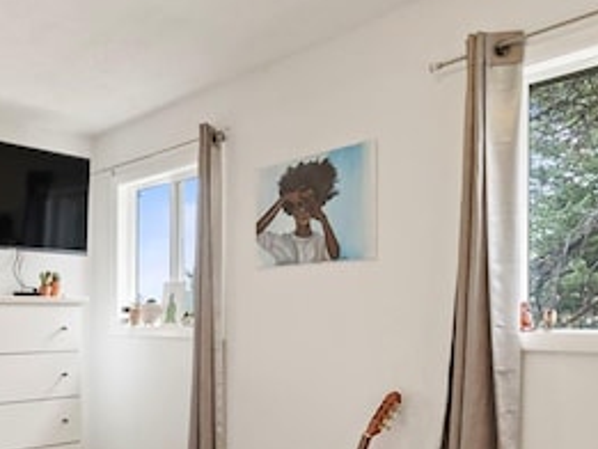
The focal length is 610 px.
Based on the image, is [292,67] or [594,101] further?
[292,67]

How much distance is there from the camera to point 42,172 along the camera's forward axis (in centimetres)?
322

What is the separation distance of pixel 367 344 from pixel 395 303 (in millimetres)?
196

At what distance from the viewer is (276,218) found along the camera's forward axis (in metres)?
2.79

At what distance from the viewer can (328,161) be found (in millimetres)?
2636

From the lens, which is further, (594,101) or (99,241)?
(99,241)

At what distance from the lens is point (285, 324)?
2.69 meters

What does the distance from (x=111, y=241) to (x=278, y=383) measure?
1518 millimetres

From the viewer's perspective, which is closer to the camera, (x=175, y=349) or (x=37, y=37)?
(x=37, y=37)

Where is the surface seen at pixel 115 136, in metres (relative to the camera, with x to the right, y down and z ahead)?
(-1.13, -0.53, 3.65)

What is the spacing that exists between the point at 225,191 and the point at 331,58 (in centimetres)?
76

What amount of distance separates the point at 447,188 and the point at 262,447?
4.43ft

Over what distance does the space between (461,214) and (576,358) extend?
552 mm

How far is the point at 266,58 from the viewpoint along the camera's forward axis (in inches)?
112

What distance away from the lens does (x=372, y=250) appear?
247 cm

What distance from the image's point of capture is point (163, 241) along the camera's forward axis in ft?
11.3

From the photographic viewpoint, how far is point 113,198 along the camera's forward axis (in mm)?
3617

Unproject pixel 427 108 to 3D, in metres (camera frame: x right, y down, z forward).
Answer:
(0.42, -0.39, 2.39)

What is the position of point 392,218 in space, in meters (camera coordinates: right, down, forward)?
(0.32, -0.01, 2.43)

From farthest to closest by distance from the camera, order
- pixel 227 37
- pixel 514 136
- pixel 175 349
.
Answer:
pixel 175 349 → pixel 227 37 → pixel 514 136

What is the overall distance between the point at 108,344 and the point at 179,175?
3.63 feet

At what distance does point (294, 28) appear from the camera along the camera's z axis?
8.54 feet

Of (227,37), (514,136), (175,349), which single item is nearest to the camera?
(514,136)
